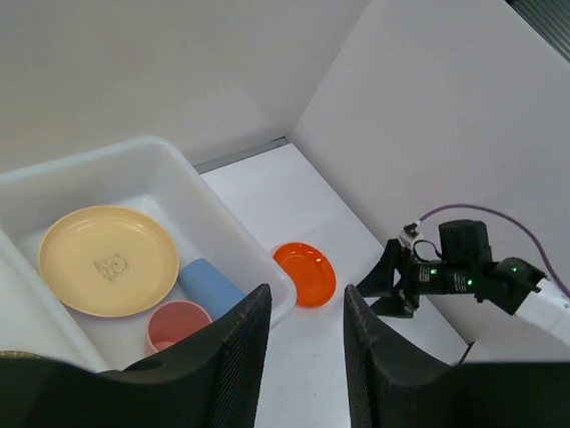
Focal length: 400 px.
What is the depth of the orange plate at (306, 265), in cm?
87.1
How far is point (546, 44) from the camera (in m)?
0.658
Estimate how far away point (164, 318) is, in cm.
53.7
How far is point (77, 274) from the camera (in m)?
0.596
